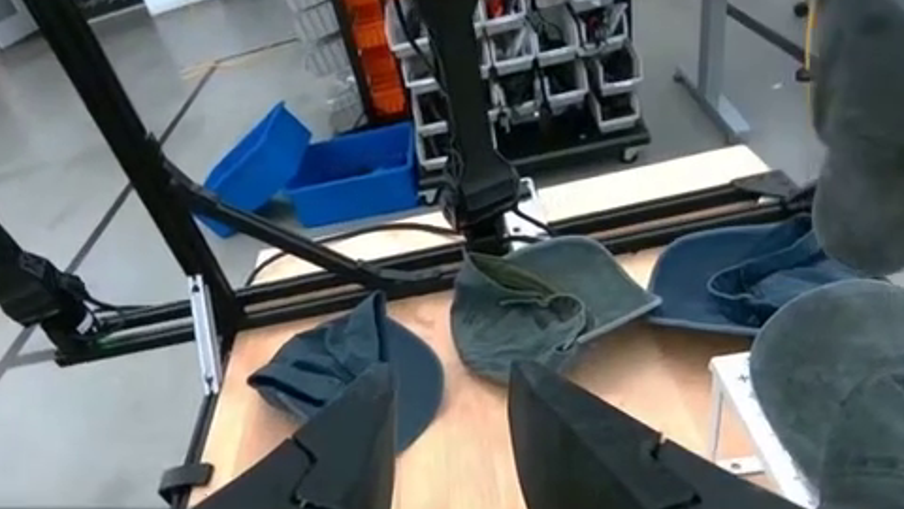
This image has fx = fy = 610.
- I need to know whether the stitched brim near x=863, y=323 is less than 20 centimeters from the hand's fingertips.
(A) Yes
(B) No
- B
